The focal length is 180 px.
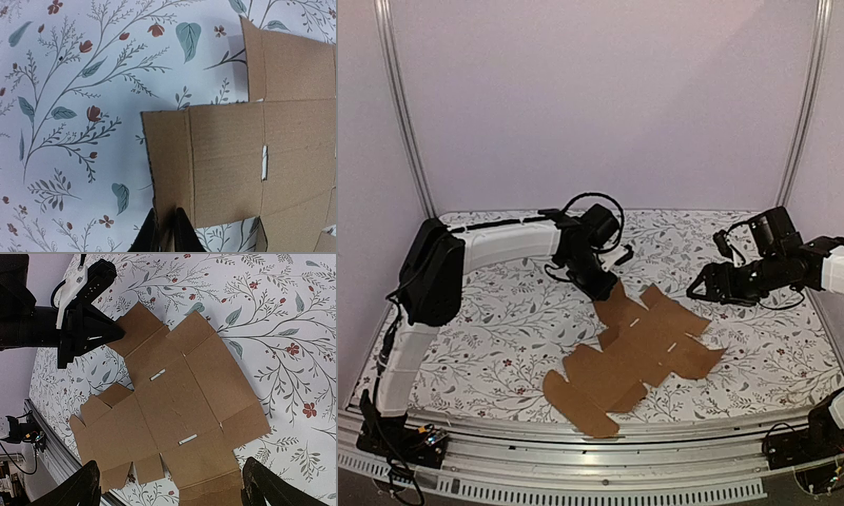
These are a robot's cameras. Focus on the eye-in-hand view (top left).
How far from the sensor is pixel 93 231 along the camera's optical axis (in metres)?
0.127

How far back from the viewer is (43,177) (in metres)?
0.123

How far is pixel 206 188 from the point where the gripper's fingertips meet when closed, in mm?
46

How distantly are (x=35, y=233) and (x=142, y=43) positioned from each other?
0.208 m

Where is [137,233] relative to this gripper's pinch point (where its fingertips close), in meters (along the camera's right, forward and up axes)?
(-0.025, 0.036, -0.039)

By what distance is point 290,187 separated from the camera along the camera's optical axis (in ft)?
0.426

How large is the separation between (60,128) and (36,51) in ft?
0.237

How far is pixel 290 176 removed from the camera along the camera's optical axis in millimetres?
129

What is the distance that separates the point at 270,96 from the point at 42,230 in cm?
24.3

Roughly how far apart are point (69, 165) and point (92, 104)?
5.2 centimetres

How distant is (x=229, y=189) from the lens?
128 millimetres

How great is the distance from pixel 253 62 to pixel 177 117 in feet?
0.240

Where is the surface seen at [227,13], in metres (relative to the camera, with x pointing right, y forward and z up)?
(0.051, 0.123, 0.092)

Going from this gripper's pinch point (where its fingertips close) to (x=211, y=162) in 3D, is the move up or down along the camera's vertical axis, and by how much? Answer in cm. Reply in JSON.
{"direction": "up", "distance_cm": 2.4}

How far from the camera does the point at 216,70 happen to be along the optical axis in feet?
0.410

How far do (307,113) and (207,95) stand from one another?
9.9cm

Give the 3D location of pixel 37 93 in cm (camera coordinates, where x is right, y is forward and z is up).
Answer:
(-10.6, 12.0, 2.4)

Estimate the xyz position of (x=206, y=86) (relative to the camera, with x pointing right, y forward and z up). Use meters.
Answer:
(0.029, 0.125, 0.027)

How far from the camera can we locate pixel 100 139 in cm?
12.4

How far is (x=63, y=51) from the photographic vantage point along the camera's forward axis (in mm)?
120

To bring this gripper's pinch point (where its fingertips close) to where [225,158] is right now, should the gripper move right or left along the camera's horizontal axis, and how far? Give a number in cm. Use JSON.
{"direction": "right", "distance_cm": 4.3}

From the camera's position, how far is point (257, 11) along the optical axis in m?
0.124
